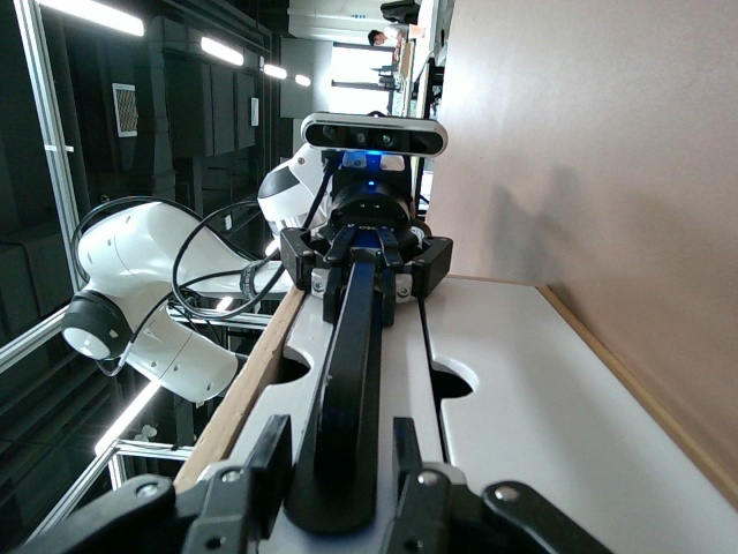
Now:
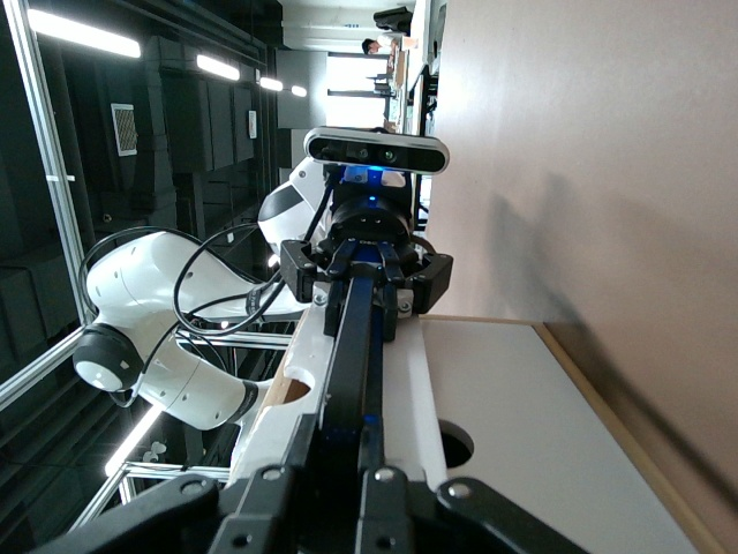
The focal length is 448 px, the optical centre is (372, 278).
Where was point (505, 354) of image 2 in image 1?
[508, 309]
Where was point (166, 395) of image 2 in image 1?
[157, 366]
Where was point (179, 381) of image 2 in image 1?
[169, 352]
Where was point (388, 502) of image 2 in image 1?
on the gripper
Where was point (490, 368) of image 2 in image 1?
[493, 319]
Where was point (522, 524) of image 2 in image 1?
on the gripper
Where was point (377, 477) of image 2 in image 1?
on the gripper
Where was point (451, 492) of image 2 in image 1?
on the gripper
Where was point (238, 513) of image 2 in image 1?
on the gripper
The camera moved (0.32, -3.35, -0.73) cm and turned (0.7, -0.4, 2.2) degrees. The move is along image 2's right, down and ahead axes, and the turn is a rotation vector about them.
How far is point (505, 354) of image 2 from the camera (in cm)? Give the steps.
In image 1: (508, 309)
Lens distortion: small
Corrected for the turn = (508, 309) rotated by (-0.7, 0.4, -2.2) degrees = (513, 309)
Disparity in y = 309 - 354 = -45 px
Pixels from centre = 309 - 278 = 31 px
Depth = (focal length * move down - pixels from centre * move ahead) / disparity = (448 * (-3.35) - 31 * (-0.73)) / (-45) = (-1500.8 - (-22.63)) / (-45) = -1478.17 / (-45) = 32.8 cm
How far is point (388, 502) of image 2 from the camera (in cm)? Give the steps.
In image 1: it moves with the camera, so can't triangulate
Depth ~ 10.6 cm
